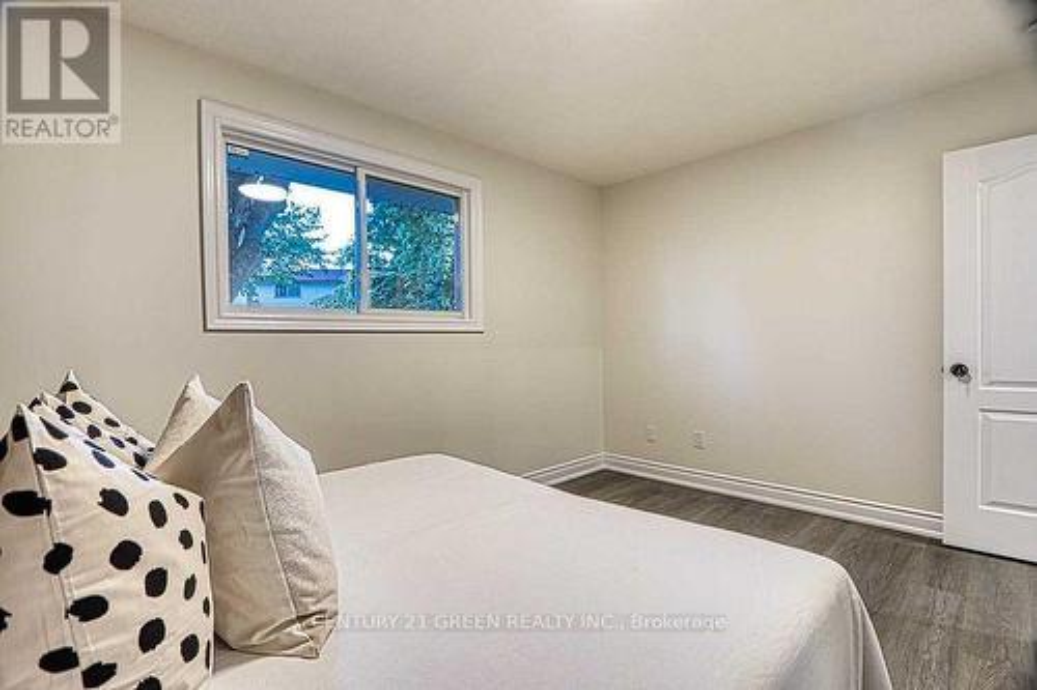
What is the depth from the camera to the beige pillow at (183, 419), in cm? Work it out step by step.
Opposite edges: (211, 394), (146, 468)
Physical size across the line of sight: about 22.3 cm
Size in the image = sqrt((211 - 146)^2 + (468 - 394)^2) = 98 px
Focal length: about 500 px
Distance from the camera = focal length * physical size / size in the image = 500 * 22.3 / 98 = 113.8 cm
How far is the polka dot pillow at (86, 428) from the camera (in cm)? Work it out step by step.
Opposite edges: (34, 397), (144, 465)
Physical size across the line of sight: about 26.8 cm
Size in the image = sqrt((144 - 34)^2 + (465 - 397)^2) = 129 px
Distance from the camera = focal length * physical size / size in the image = 500 * 26.8 / 129 = 103.9 cm
